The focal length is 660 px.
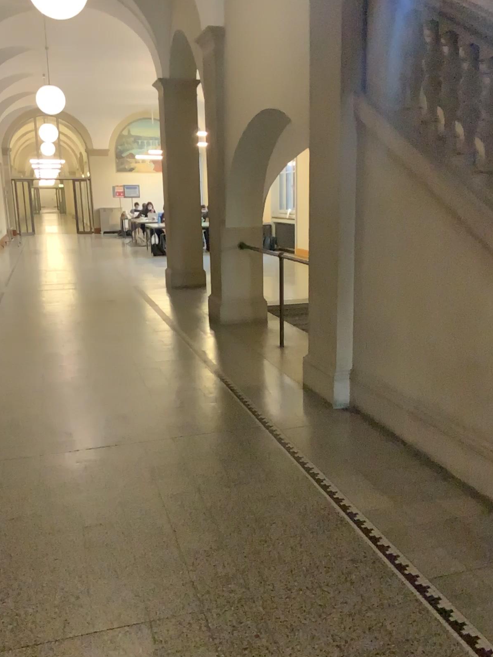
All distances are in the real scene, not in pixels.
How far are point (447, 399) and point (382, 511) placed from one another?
2.60 ft

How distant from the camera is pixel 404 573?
263cm

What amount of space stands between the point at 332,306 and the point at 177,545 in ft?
7.55

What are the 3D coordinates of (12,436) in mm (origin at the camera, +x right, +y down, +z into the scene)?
(-1504, 697, 4265)

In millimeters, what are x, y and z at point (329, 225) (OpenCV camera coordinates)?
(593, -735, 4692)

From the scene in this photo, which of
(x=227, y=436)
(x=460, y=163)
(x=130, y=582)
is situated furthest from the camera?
(x=227, y=436)

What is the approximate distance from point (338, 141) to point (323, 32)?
2.40 ft

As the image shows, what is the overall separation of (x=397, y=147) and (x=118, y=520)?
8.53 feet

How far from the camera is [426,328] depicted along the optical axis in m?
3.75

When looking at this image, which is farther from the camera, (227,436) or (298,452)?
(227,436)

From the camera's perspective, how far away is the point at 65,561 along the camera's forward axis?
2.81 m

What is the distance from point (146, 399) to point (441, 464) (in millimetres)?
2254

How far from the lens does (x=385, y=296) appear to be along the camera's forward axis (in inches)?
165

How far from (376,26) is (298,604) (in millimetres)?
3369

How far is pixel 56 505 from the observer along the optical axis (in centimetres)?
332

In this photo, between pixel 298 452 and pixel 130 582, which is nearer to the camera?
pixel 130 582

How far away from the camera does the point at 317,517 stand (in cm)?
313

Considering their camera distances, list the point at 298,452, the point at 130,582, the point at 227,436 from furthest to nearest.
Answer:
the point at 227,436 → the point at 298,452 → the point at 130,582

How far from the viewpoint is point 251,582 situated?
2.61m

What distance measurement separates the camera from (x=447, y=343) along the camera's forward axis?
3555mm

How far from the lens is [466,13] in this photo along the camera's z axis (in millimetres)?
3198

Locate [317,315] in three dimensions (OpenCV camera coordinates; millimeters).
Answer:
(527, -97, 4893)
